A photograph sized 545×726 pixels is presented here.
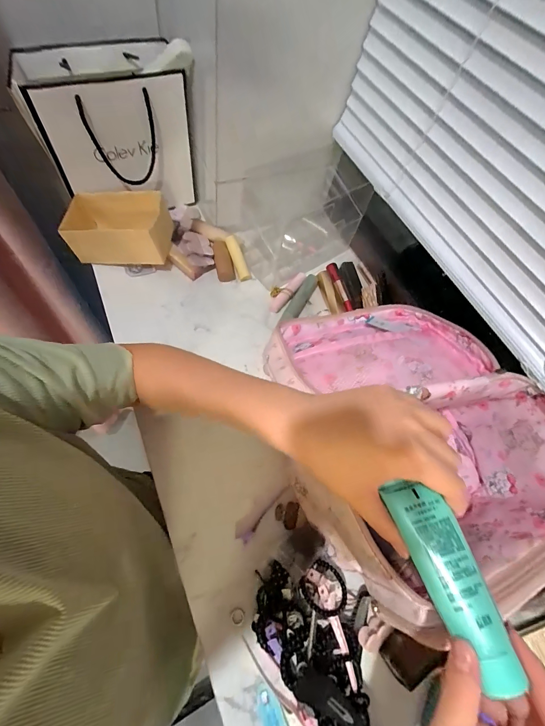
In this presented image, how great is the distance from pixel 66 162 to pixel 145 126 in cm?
13.9

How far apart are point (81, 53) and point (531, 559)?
743 mm

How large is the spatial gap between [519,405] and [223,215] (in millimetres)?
475

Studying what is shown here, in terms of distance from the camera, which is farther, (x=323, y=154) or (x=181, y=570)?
(x=323, y=154)

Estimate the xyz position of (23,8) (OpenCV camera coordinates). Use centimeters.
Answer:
(-35.0, -49.8, 44.4)

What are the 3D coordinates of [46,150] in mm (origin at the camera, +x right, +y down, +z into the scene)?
(-310, -292, 432)

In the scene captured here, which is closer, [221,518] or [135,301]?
[221,518]

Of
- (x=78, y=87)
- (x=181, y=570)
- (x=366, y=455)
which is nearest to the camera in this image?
(x=366, y=455)

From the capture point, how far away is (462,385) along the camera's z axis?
313 mm

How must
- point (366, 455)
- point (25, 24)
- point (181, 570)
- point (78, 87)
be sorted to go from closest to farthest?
1. point (366, 455)
2. point (181, 570)
3. point (78, 87)
4. point (25, 24)

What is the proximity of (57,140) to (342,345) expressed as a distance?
471 mm

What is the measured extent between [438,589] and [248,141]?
22.60 inches

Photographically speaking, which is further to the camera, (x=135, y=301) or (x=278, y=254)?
(x=278, y=254)

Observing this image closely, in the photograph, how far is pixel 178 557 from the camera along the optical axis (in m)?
0.334

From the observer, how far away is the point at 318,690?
0.271 metres

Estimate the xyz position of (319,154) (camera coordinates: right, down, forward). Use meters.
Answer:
(0.068, -0.313, 0.495)

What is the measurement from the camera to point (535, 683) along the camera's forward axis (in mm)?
182

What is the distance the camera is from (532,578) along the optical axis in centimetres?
26.1

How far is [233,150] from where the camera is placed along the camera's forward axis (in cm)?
50.6

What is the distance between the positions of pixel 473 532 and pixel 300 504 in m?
0.166

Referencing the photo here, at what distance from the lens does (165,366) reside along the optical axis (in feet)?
1.017

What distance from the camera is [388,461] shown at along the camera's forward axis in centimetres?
20.4

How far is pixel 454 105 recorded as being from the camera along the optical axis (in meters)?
0.336
